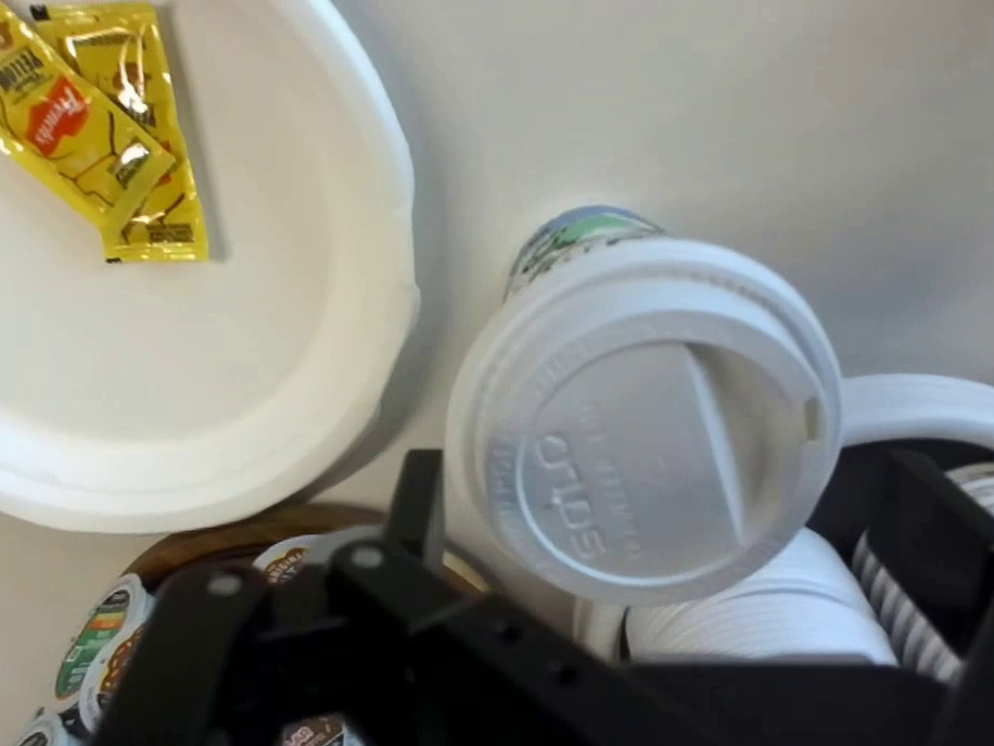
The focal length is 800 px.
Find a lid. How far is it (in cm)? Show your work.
Position in the image: (644, 446)
Edge pixels: (493, 531), (809, 311)
Span in pixels = √((809 - 493)² + (531 - 311)²) = 385 px
True span ≈ 8.1 cm
Depth = focal length × true span / span in pixels = 800 × 8.1 / 385 = 16.8 cm
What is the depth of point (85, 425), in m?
0.301
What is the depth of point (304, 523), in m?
0.307
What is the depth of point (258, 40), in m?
0.241
